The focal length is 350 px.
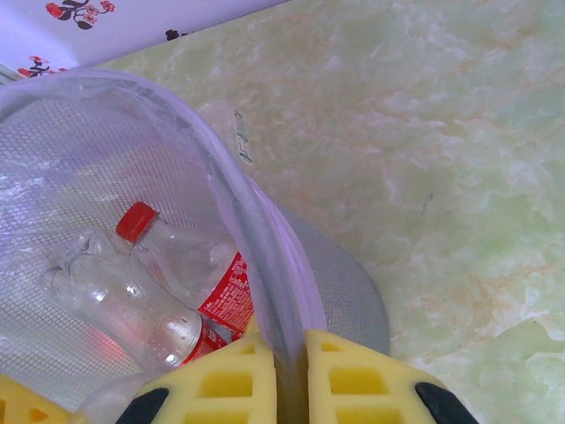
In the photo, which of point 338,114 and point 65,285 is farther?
point 338,114

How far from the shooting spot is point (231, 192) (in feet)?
0.306

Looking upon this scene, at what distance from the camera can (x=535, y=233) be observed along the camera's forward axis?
29.6cm

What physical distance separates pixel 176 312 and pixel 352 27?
38.2 cm

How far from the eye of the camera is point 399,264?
33.8 cm

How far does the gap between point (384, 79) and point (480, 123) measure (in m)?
0.115

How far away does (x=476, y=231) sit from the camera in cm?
31.6

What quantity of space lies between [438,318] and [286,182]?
0.712ft

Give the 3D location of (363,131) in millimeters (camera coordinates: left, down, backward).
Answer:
(-88, -91, -386)

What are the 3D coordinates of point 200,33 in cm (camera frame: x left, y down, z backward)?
(13.3, -28.4, -54.1)

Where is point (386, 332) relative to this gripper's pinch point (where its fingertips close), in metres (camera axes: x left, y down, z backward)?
(-0.095, 0.078, -0.234)

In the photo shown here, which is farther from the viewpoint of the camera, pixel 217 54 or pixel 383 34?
pixel 217 54

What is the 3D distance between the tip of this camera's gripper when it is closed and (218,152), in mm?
58

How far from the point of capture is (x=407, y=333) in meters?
0.321

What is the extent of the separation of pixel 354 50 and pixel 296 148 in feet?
0.453

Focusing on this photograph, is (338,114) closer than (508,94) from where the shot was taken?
No

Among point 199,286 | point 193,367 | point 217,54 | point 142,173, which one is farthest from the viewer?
point 217,54

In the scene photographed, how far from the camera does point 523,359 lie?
28.0cm

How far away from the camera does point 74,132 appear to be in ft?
0.626

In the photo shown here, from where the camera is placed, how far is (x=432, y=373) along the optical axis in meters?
0.305

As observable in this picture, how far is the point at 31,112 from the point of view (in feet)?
0.563

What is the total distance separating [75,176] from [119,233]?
54 millimetres

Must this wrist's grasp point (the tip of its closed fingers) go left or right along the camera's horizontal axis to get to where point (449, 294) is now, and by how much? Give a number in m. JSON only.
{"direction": "right", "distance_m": 0.149}

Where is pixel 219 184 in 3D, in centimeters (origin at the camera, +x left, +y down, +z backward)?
(1.8, -0.8, -9.6)

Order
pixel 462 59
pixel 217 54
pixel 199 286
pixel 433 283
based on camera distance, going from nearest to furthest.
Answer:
pixel 199 286 < pixel 433 283 < pixel 462 59 < pixel 217 54

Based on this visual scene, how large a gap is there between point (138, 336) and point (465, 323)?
10.93 inches

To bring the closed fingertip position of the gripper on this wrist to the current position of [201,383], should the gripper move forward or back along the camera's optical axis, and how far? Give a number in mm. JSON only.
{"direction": "back", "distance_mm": 27}
